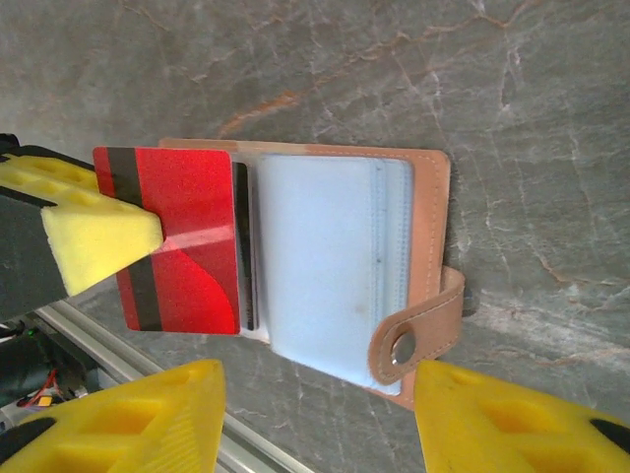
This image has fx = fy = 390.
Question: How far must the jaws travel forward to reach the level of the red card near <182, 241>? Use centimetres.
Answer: 7.4 cm

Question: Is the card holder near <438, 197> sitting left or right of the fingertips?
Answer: Right

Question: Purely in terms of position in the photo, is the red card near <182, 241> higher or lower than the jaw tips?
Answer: Higher

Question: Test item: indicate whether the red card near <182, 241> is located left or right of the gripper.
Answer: Left

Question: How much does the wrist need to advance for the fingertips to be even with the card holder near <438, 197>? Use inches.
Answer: 2.1 in

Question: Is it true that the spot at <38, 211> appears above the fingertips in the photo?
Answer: Yes

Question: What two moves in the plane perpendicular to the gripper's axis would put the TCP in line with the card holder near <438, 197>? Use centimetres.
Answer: Right by 4.0 cm and up by 2.6 cm

